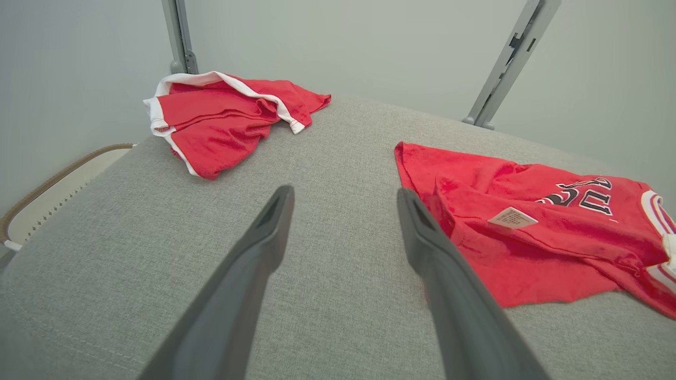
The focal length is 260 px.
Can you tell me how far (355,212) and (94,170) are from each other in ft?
2.130

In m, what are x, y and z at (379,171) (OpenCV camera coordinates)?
(0.054, -0.014, 0.329)

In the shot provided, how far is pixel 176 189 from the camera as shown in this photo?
0.877ft

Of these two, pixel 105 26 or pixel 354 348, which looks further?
pixel 105 26

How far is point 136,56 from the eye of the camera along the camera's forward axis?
2.078ft

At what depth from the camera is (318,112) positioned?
42.3 centimetres

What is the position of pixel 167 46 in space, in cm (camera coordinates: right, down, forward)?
(-49.6, -39.7, 73.0)

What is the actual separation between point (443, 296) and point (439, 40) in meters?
0.846

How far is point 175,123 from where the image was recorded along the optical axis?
281mm

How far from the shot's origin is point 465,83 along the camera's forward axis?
79.8cm

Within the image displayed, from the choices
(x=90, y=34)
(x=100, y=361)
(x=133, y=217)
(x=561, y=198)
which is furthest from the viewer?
(x=90, y=34)

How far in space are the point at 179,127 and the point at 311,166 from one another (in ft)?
0.499

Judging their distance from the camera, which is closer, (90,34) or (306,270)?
(306,270)

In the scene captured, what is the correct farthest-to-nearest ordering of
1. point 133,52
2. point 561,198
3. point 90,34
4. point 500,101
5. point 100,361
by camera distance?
1. point 500,101
2. point 133,52
3. point 90,34
4. point 561,198
5. point 100,361

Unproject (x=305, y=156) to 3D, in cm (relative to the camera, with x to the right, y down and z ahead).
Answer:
(-4.1, -3.4, 33.1)

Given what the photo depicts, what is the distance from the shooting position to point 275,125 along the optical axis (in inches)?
14.71

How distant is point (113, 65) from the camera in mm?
576

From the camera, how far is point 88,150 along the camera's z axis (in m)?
0.560

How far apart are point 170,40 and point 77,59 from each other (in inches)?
12.05

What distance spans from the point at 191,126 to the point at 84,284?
0.172 m

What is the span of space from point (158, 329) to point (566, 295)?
0.360m

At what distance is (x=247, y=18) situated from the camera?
786mm

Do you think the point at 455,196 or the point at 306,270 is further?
the point at 455,196
